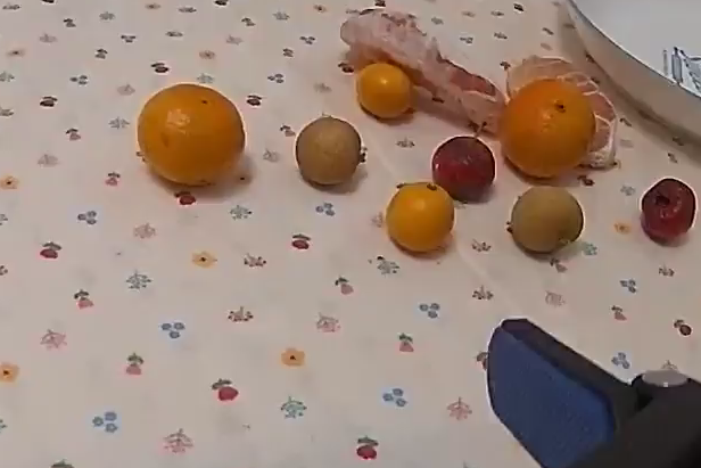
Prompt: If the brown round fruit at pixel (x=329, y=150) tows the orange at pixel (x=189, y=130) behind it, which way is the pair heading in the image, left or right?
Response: Right.

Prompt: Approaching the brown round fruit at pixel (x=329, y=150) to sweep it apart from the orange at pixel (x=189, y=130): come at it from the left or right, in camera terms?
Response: Left.

